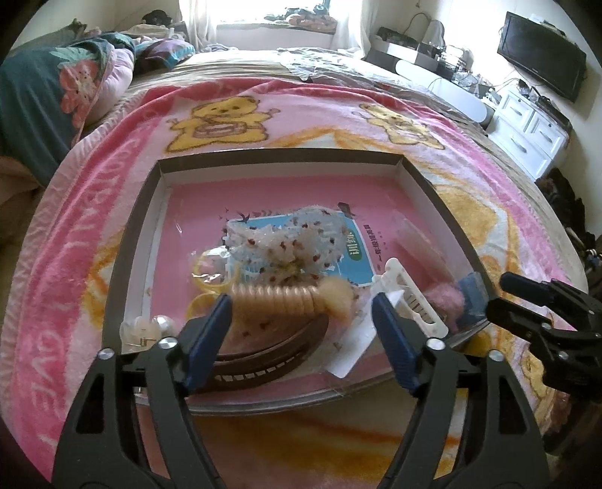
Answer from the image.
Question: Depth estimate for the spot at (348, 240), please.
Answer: 21.1 centimetres

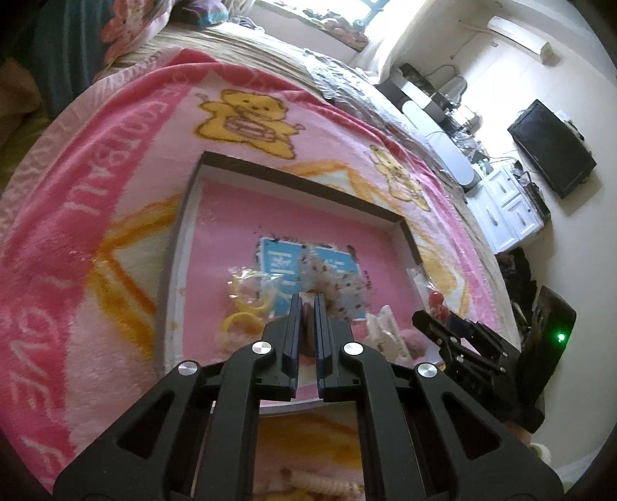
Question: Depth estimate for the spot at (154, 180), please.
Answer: 20.9 centimetres

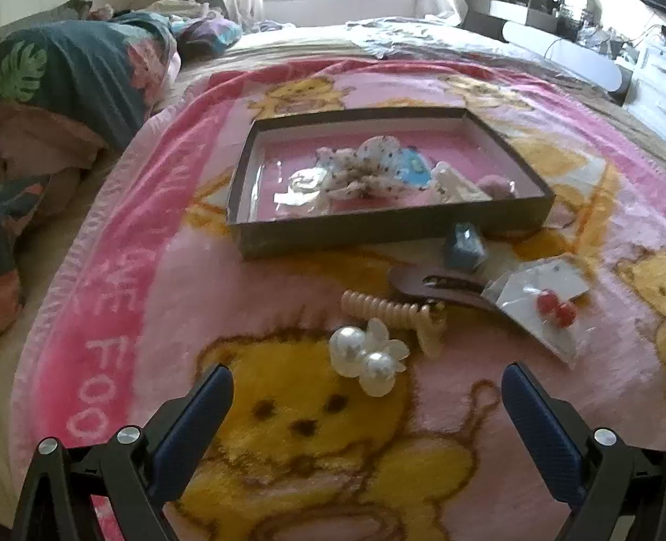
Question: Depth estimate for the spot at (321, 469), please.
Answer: 16.2 centimetres

